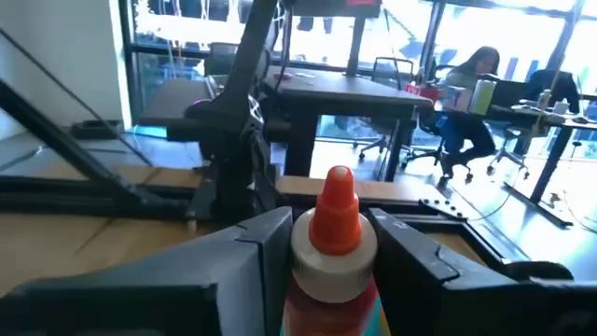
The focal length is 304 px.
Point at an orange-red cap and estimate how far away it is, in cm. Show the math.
Pixel: (337, 207)
Endpoints: (314, 210), (358, 210)
Size in the image = 358 - 314 = 44 px
Actual size ≈ 1.2 cm
Depth = focal length * actual size / size in the image = 304 * 1.2 / 44 = 8.3 cm
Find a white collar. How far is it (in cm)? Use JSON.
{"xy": [333, 258], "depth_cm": 8.7}
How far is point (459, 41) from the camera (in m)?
3.104
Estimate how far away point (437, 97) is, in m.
2.147
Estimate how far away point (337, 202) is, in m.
0.083
